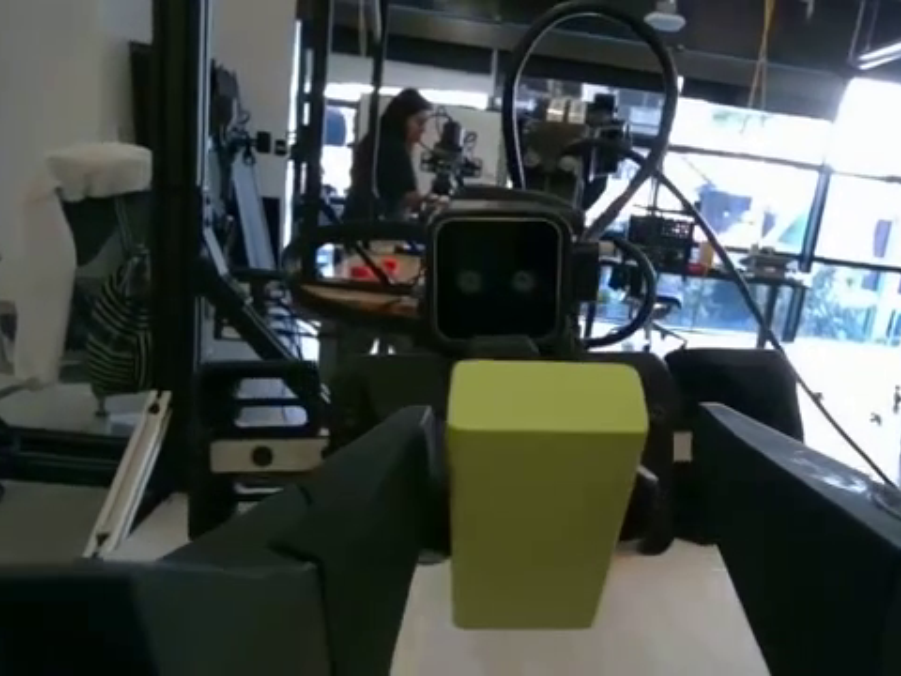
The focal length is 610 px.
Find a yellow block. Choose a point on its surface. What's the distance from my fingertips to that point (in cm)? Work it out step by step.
Where the fingertips would meet: at (580, 437), depth: about 10.9 cm
Yellow block: at (547, 415), depth: about 9.2 cm
Ahead = object depth - fingertip depth = 9.2 - 10.9 = -1.7 cm
Right of the fingertips: about -0.7 cm
Down from the fingertips: about -0.6 cm
Distance = sqrt(ahead^2 + right^2 + down^2) = sqrt((-1.7)^2 + (-0.7)^2 + (-0.6)^2) = 1.9 cm
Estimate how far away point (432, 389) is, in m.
0.175
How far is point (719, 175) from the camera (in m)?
4.416
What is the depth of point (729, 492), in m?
0.092
